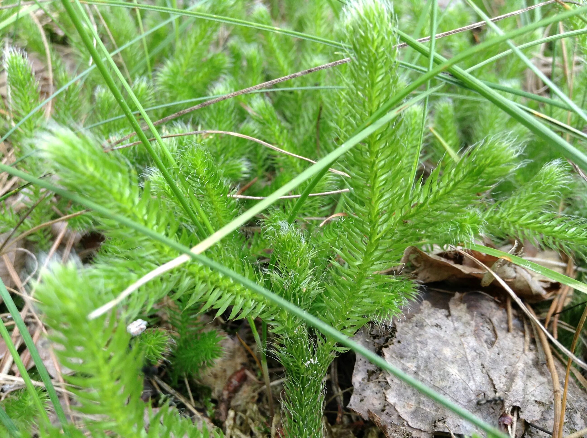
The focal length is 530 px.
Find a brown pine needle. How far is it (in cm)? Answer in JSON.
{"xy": [291, 196], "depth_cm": 11.7}
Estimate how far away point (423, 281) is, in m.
0.128
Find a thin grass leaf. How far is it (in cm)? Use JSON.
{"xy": [215, 96], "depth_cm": 13.3}
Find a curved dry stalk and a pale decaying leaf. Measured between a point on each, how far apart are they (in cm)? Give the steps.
Curved dry stalk: at (239, 93), depth ≈ 11.8 cm
Pale decaying leaf: at (473, 272), depth ≈ 12.5 cm
Difference across the image ≈ 6.9 cm
Depth difference = 12.5 - 11.8 = 0.7 cm
Distance = √(difference across the image² + depth difference²) = √(6.9² + 0.7²) = 6.9 cm
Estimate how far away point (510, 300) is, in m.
0.127
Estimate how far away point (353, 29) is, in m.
0.087
